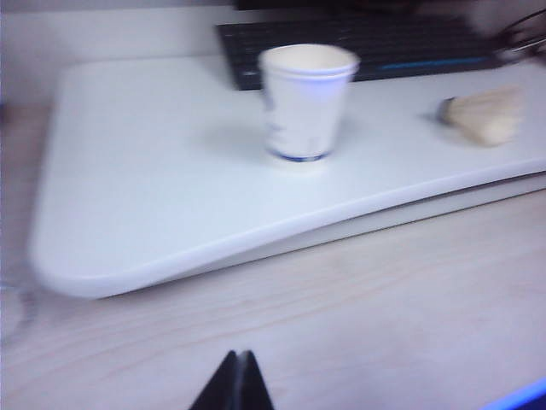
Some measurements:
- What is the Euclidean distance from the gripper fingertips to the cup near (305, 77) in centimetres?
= 22.9
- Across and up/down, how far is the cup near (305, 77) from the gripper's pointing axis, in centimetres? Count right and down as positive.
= (2.6, -2.5)
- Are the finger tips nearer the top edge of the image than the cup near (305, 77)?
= no
